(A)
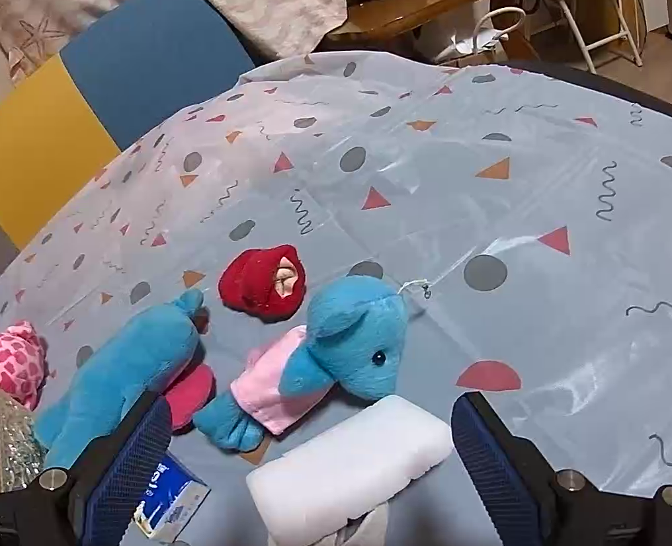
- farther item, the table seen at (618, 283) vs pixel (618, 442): The table seen at (618, 283)
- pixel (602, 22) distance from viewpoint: 120.0 centimeters
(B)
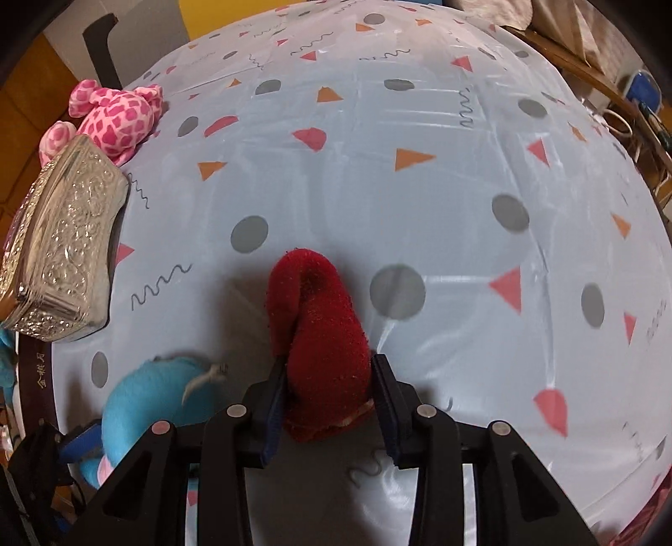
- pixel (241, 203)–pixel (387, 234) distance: 10.0 centimeters
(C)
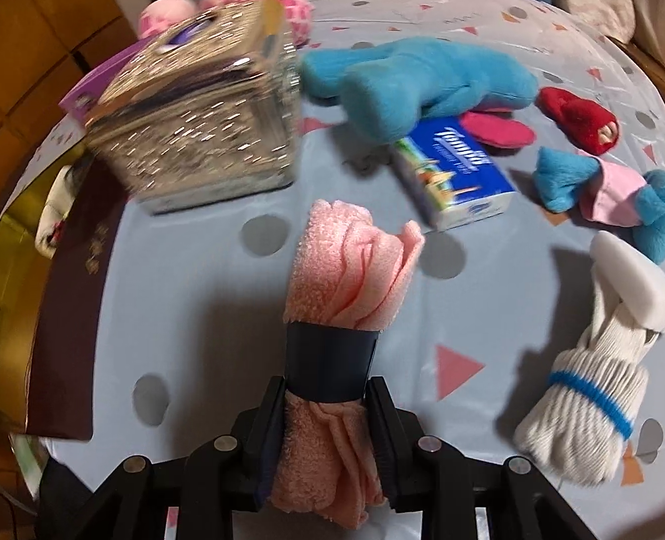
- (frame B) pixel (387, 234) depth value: 14.3 centimeters
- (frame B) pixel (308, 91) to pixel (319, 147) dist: 9.2 centimeters
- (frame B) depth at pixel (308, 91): 19.3 centimeters
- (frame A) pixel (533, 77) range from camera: 40.7 centimeters
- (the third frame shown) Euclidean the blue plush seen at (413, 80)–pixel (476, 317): 13.0 centimeters
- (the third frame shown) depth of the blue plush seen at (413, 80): 14.0 centimeters
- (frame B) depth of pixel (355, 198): 15.3 centimeters
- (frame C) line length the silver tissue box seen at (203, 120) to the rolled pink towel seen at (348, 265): 11.0 centimeters
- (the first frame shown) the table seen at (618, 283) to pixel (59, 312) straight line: 63.9 centimeters
